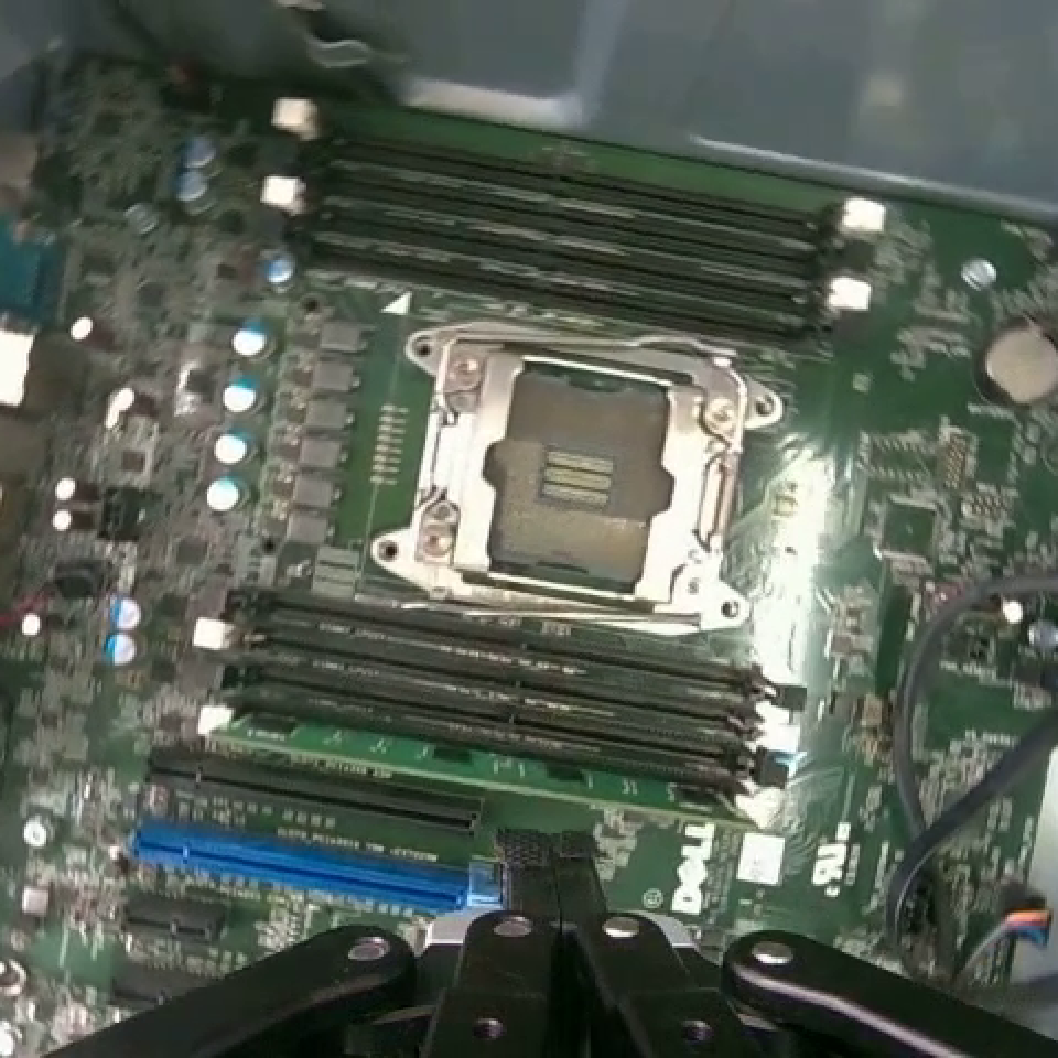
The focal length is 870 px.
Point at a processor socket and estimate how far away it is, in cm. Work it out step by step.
Location: (578, 472)
Edge pixels: (423, 448), (732, 498)
Size in the image = sqrt((732 - 423)^2 + (498 - 448)^2) = 313 px
Physical size ≈ 8.5 cm
Depth = focal length * physical size / size in the image = 870 * 8.5 / 313 = 23.6 cm
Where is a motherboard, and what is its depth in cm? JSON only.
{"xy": [510, 479], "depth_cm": 23.8}
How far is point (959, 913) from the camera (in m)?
0.24
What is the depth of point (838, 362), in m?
0.24
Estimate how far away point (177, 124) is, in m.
0.24
